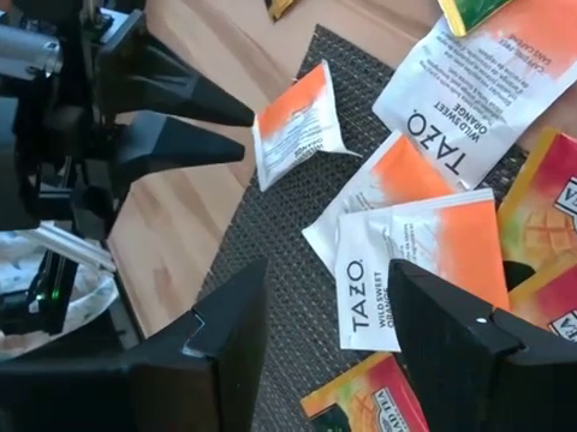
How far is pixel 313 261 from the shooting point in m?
0.23

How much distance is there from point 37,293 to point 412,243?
0.65m

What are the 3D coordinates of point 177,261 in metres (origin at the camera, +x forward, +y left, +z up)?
(0.359, 0.101, -0.041)

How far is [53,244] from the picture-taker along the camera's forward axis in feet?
1.53

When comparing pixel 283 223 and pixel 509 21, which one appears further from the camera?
pixel 283 223

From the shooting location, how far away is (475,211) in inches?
6.12

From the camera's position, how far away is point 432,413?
0.08 meters

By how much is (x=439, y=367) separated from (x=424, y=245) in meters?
0.10

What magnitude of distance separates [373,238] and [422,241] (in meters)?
0.03

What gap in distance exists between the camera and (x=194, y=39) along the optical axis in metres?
0.33

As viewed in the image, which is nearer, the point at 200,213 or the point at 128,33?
the point at 128,33

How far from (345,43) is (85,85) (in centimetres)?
13.4

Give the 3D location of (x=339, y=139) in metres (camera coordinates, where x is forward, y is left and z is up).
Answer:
(0.196, -0.026, 0.038)

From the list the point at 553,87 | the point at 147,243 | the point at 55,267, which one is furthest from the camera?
the point at 55,267

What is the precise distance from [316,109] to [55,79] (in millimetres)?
126

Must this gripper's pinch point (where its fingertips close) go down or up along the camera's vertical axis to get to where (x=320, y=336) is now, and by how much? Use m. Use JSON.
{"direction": "down", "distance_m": 0.053}

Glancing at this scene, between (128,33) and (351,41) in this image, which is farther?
(351,41)

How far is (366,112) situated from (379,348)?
118 mm

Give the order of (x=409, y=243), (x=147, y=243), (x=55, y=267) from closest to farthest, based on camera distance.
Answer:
(x=409, y=243) < (x=147, y=243) < (x=55, y=267)

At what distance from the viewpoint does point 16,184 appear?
0.516 ft

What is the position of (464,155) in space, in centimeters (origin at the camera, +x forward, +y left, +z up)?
(16.3, -7.5, 2.6)

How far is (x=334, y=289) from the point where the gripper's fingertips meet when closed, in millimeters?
115

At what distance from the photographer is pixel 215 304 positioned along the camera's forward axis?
0.252ft

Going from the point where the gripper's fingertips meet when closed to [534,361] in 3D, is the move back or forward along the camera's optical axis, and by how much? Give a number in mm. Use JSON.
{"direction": "back", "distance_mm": 53}

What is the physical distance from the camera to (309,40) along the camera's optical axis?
23.1cm

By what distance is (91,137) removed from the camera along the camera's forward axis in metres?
0.21

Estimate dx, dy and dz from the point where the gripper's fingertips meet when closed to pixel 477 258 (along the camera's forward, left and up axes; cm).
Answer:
(4.4, -6.2, 0.1)
